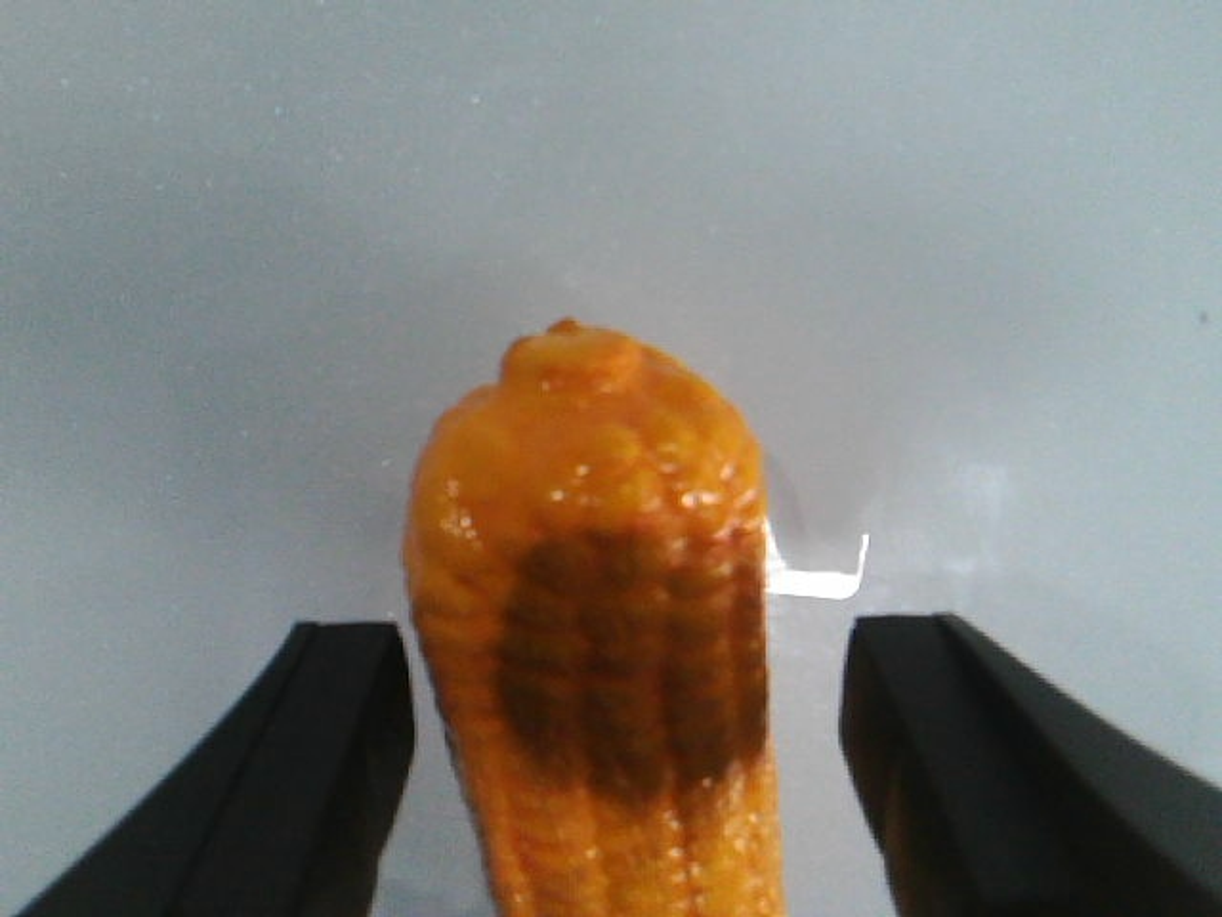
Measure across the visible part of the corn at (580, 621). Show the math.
Actual span ≈ 3.7 cm
Edge pixels: (417, 630), (762, 613)
Span in pixels = √((762 − 417)² + (630 − 613)²) = 345 px
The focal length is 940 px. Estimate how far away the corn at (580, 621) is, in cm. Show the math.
Depth = focal length × actual span / span in pixels = 940 × 3.7 / 345 = 10.1 cm
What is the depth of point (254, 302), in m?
0.14
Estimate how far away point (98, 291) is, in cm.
13.5
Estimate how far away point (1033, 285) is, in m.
0.13
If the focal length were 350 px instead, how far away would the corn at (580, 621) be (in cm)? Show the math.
Depth = focal length × actual span / span in pixels = 350 × 3.7 / 345 = 3.8 cm
